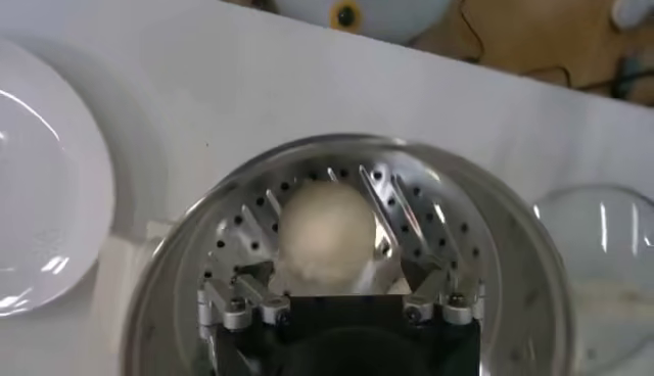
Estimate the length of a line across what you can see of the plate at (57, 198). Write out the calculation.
Real span: about 24.8 cm
Opposite edges: (57, 75), (57, 296)
Span in pixels = 296 - 75 = 221 px
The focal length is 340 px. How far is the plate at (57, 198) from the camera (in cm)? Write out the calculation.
Distance = focal length * real span / span in pixels = 340 * 24.8 / 221 = 38.2 cm
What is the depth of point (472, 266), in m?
0.29
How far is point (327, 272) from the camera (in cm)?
23.6
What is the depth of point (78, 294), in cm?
41.3
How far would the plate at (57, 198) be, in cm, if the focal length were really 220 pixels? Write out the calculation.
Distance = focal length * real span / span in pixels = 220 * 24.8 / 221 = 24.7 cm
